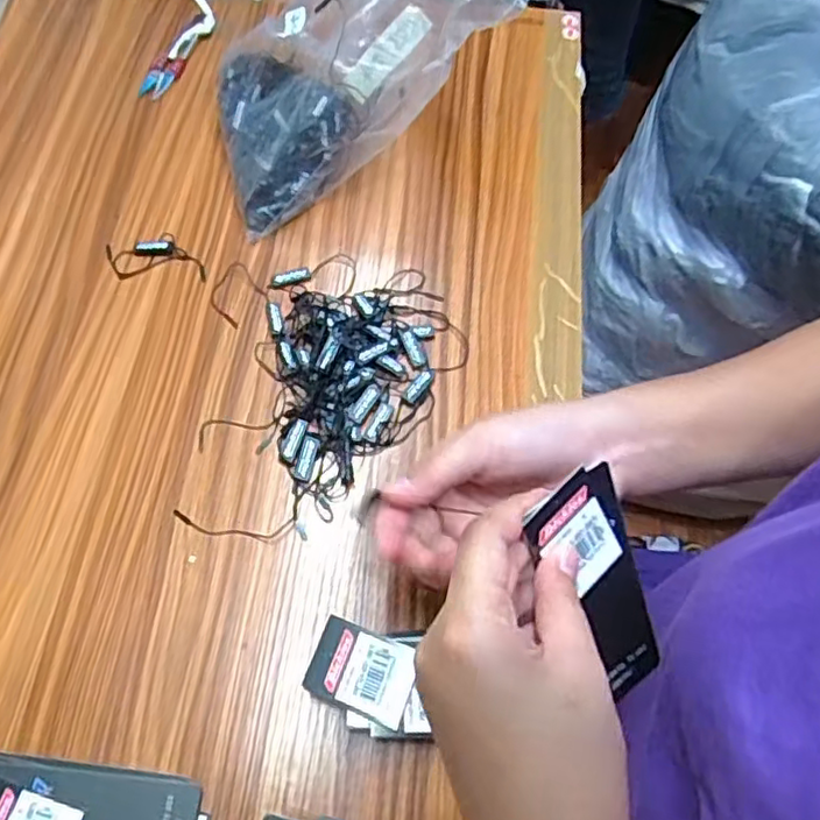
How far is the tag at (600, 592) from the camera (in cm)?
29.8
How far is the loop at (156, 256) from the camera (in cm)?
51.1
